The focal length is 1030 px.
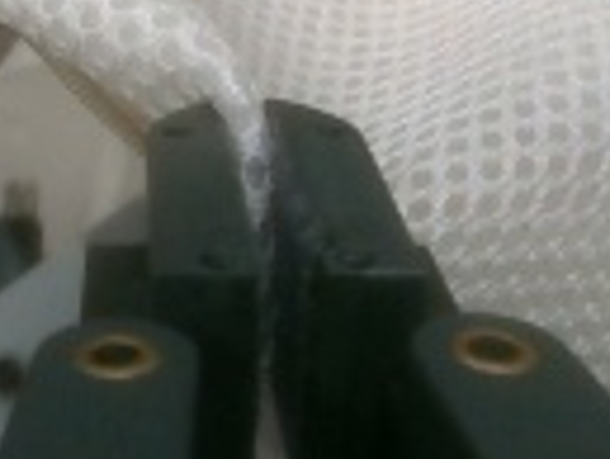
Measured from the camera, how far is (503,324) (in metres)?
0.08

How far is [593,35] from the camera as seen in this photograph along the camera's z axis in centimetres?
14.4

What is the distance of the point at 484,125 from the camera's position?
0.434ft

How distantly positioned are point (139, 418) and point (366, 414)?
0.02 meters

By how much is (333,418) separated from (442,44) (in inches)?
3.27

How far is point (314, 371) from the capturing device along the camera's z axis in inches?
3.18

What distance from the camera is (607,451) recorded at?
0.07m

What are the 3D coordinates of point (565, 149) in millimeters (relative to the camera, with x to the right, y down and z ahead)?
(31, -10, 130)

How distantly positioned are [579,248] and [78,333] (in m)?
0.07

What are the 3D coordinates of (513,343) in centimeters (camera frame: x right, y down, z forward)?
(1.4, 0.8, 7.6)

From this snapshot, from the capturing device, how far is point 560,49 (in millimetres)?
143

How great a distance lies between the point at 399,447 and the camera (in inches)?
3.12

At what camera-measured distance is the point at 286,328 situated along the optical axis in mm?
87

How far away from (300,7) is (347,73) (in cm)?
1.9

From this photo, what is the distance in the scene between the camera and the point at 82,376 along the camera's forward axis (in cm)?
6.8

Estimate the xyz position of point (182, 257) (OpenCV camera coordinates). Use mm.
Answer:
(-10, 2, 80)
